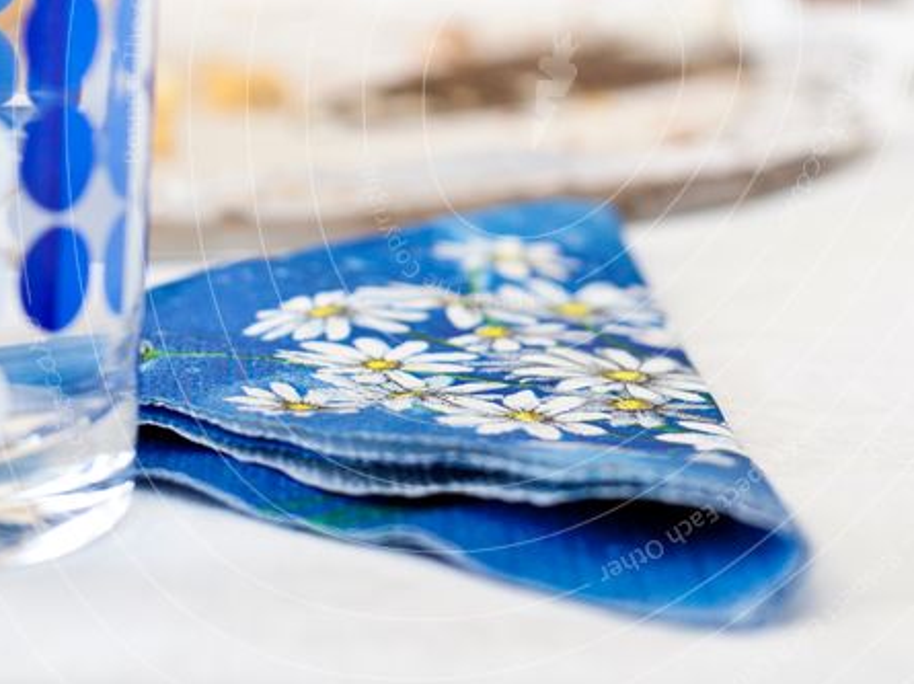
The folded paper napkin at pixel (471,411) is at a depth of 56.5 centimetres.
